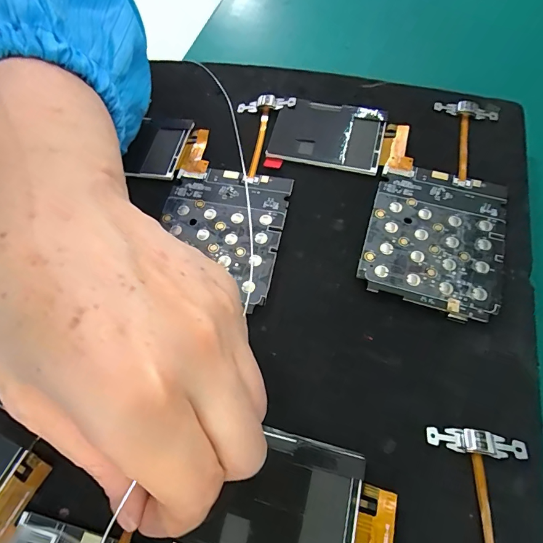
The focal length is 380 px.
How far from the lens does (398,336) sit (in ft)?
0.54

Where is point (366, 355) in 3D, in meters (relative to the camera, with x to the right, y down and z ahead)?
(0.041, 0.036, 0.164)

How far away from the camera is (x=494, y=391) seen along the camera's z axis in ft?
0.50

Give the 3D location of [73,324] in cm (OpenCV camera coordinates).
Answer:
(-4.9, 1.3, 9.4)

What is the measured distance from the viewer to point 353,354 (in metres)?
0.17

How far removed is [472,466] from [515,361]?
48 millimetres

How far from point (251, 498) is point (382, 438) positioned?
5.4 cm

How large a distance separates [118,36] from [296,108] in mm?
98

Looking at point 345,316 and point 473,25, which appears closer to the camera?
point 345,316

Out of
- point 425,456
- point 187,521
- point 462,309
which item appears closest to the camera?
point 187,521

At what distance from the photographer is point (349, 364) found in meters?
0.16

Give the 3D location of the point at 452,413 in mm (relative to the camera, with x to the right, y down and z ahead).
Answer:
(71, 56, 150)

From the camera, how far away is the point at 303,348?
166 mm

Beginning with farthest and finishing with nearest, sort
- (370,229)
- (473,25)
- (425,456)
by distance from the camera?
1. (473,25)
2. (370,229)
3. (425,456)

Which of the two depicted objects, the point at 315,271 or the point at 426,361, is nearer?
the point at 426,361

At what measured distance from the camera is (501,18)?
419 mm

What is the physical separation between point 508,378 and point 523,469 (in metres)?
0.03

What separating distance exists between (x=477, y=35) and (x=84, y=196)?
1.752 feet

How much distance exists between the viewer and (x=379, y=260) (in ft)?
0.58

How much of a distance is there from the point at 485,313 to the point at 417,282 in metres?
0.03

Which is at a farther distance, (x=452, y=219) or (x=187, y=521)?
(x=452, y=219)

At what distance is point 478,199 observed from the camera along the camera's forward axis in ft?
0.63

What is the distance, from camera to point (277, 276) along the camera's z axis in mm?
178
